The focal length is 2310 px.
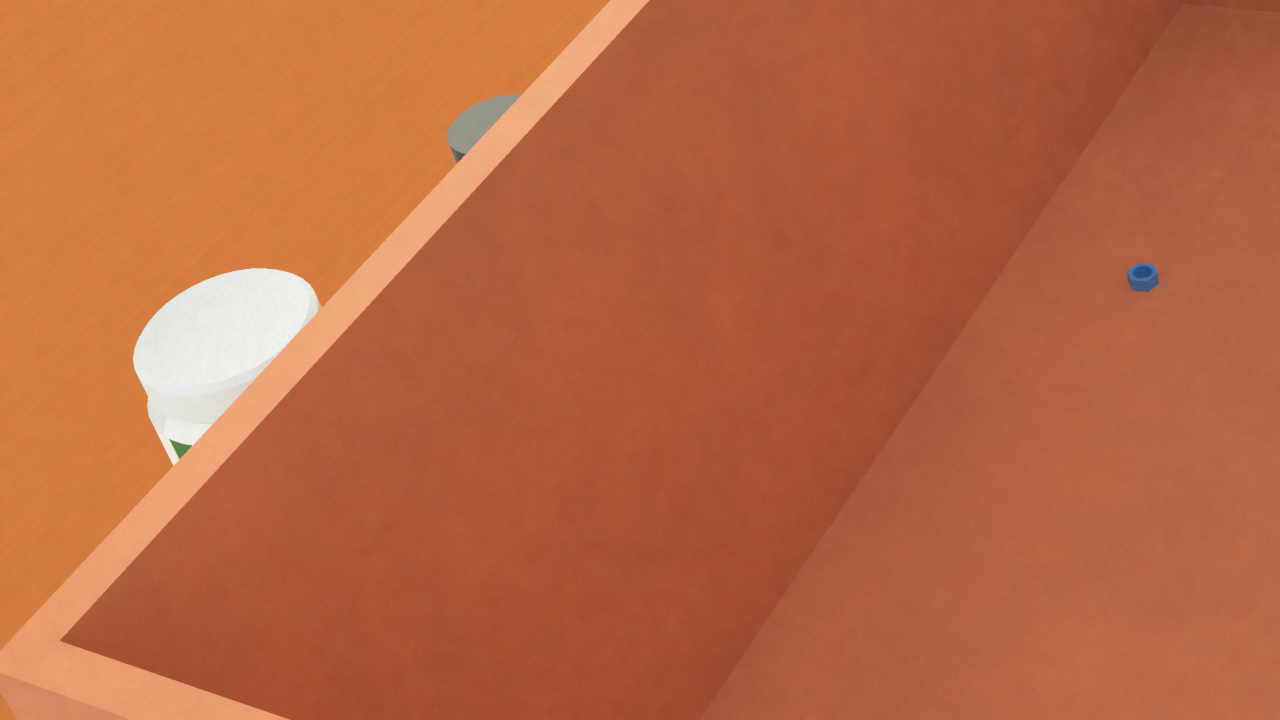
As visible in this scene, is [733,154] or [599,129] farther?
[733,154]

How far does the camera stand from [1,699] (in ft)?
3.846

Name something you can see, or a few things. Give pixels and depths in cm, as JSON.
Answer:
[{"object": "nut", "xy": [1141, 273], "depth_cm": 82.3}]

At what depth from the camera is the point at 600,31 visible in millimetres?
617

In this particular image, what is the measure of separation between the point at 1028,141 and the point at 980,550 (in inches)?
7.03

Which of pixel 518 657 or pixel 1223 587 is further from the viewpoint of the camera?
pixel 1223 587

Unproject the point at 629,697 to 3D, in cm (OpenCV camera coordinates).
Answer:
(-0.3, 9.9, 67.8)

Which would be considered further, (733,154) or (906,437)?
(906,437)

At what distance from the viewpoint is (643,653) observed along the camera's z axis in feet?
2.233

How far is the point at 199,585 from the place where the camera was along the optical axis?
51.5 cm

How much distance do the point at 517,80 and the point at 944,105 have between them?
646 millimetres

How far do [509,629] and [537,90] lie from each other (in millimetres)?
144

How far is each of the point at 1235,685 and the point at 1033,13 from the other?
0.889 feet

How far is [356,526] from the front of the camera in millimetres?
558

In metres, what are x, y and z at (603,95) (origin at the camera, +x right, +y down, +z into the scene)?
(-0.010, -0.070, 0.613)

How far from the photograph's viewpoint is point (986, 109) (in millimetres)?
812

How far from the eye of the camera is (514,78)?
54.97 inches

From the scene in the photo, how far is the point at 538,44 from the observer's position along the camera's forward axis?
1408 millimetres
